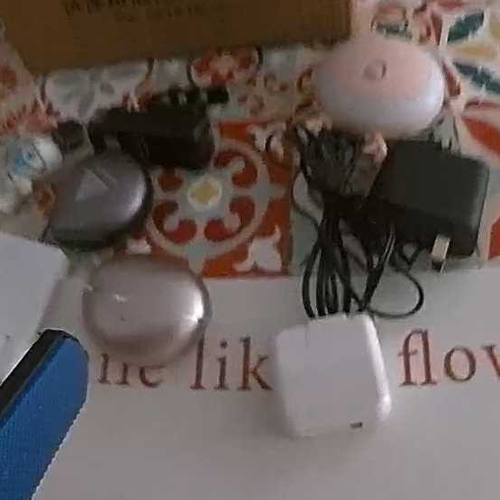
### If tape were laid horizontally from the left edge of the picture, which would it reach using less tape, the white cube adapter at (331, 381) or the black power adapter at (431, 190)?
the white cube adapter

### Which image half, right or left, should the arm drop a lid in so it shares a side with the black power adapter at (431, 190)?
right

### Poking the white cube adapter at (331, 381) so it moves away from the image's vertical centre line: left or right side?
left

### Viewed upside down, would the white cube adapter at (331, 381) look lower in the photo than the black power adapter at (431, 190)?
no

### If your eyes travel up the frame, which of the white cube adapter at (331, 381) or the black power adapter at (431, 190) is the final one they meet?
the black power adapter

